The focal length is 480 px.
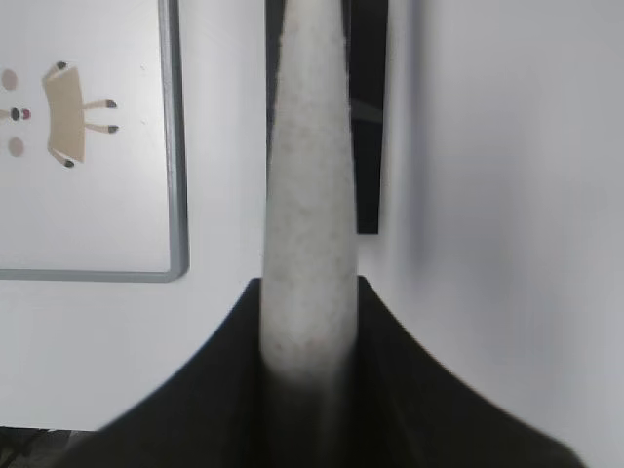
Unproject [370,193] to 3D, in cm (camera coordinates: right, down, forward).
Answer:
(3.9, -1.5, 32.5)

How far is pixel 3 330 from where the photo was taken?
352 mm

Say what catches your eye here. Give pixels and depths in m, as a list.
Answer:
- stand [370, 116]: 0.296 m
- pale grey speckled handle [307, 175]: 0.090 m

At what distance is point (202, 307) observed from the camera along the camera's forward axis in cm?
34.8

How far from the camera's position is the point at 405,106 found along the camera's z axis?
1.036 feet

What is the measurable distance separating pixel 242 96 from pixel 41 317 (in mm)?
217

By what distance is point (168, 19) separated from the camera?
30.3 centimetres

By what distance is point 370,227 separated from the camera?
330 millimetres

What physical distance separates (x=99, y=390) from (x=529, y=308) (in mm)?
321

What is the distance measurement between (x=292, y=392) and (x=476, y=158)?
26.9 centimetres

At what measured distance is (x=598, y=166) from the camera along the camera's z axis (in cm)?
32.1

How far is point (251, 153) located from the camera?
0.325 meters

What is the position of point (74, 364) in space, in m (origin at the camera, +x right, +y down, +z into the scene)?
(-0.177, 0.110, 0.357)

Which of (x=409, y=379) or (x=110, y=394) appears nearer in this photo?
(x=409, y=379)

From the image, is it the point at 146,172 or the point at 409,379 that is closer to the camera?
the point at 409,379

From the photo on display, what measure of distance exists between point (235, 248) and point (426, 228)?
13.5 centimetres

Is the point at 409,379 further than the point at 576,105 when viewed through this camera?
No

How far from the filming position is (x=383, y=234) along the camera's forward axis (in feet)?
1.097
